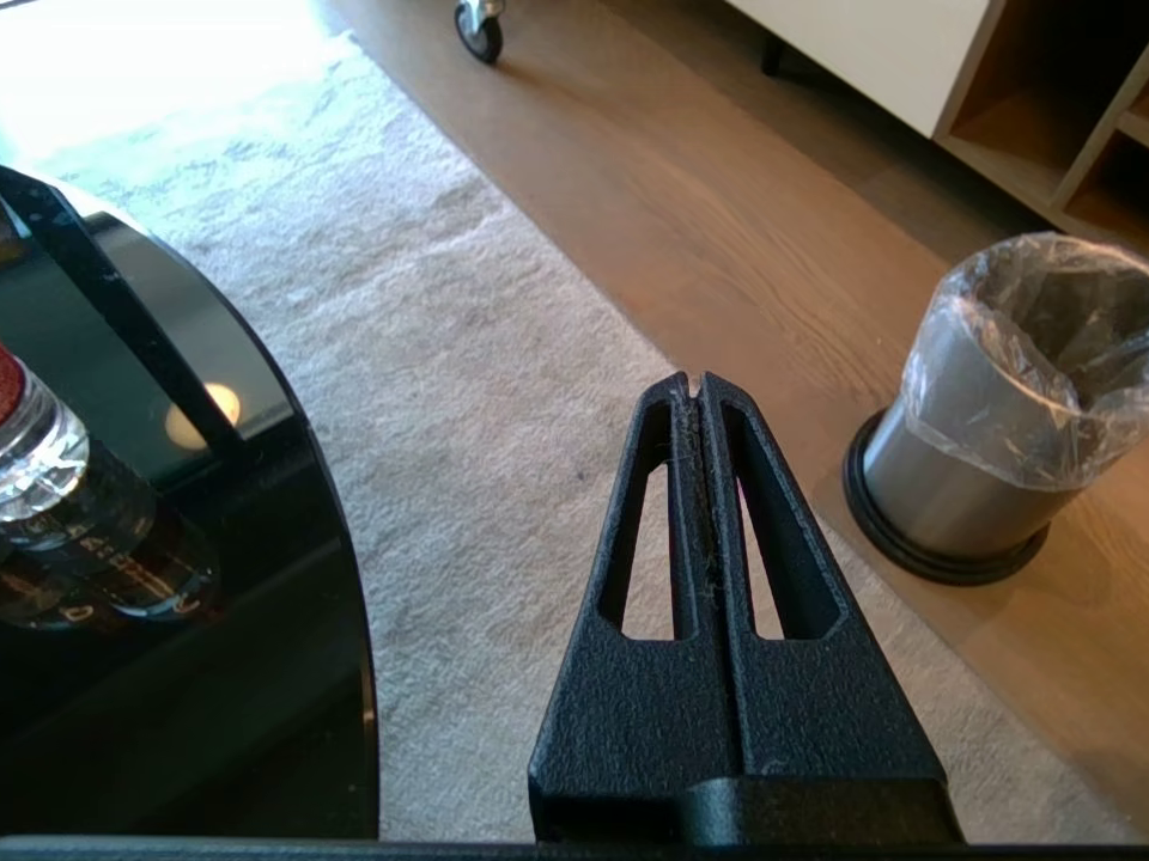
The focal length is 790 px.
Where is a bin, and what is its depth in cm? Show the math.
Pixel: (1010, 419)
Edge pixels: (963, 261), (1091, 483)
Size in the image = sqrt((1091 - 963)^2 + (483 - 261)^2) = 256 px
Physical size ≈ 20.7 cm
Distance = focal length * physical size / size in the image = 790 * 20.7 / 256 = 63.9 cm
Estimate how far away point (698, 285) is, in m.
1.064
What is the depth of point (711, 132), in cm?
123.4
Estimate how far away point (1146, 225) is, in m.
0.931
